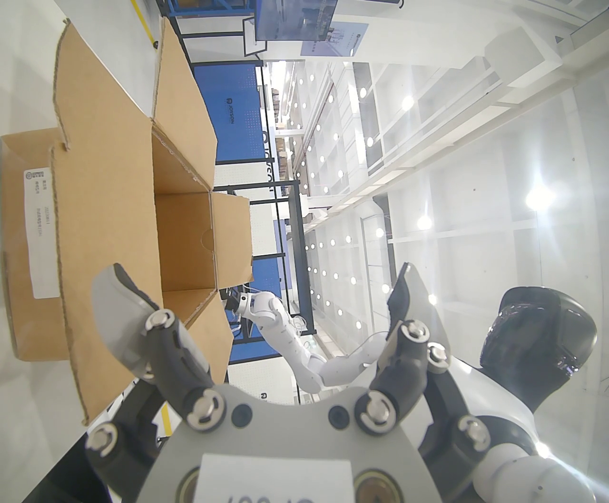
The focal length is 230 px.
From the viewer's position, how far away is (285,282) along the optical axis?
3441 mm

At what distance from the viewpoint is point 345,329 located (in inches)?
248.76

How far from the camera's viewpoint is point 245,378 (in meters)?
3.282

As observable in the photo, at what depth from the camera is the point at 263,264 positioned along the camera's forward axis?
3.278 metres

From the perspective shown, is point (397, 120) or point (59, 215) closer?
point (59, 215)

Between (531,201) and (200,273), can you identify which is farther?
(531,201)

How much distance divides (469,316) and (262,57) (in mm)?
5143

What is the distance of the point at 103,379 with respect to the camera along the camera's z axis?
12.9 cm

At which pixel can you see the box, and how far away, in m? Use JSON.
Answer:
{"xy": [104, 215], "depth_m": 0.144}

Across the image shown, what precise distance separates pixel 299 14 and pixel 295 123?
13.352ft

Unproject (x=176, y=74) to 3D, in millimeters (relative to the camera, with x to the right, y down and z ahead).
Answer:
(-138, -218, 262)

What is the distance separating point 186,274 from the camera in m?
0.518

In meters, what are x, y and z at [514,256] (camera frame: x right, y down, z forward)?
(3.498, 0.014, 3.381)

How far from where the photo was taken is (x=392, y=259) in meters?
5.196

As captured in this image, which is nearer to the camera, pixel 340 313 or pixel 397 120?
pixel 397 120

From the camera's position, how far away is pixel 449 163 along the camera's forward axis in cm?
411.2

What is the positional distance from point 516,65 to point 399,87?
1.955m

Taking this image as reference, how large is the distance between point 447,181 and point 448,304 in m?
2.283
